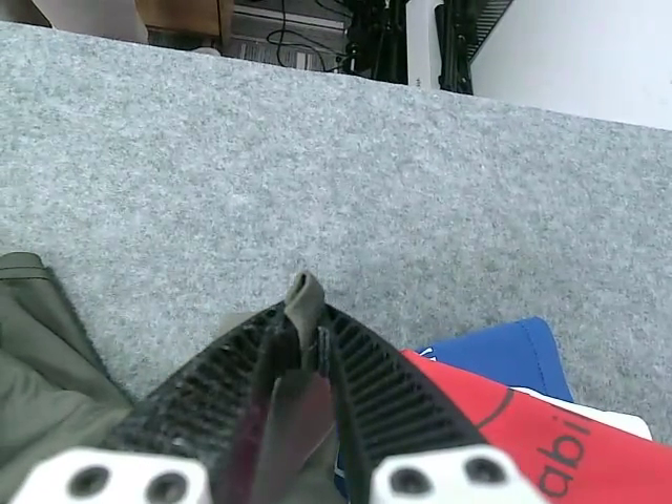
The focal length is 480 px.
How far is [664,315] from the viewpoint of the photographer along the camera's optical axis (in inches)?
12.60

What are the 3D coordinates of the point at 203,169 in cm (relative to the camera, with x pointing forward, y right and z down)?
(31.3, -8.3, -5.0)

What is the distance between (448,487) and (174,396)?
54 mm

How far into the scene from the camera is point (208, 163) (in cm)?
31.5

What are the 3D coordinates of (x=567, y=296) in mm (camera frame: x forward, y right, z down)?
(316, 157, 34)

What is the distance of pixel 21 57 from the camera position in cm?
32.3

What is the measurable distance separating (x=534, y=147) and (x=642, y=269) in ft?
0.363

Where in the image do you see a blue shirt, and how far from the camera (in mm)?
(504,353), 284 mm

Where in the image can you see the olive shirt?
(306, 300)

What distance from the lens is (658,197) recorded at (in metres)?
0.345

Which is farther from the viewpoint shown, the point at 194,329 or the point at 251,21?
the point at 251,21

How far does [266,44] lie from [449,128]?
0.903 m

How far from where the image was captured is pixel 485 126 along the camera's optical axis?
34.5 cm

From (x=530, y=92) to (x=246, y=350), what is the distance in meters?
0.785

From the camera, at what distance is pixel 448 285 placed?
309mm

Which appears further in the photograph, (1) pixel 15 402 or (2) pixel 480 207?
(2) pixel 480 207

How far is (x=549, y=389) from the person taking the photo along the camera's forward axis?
0.282 m

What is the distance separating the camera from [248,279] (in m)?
0.295
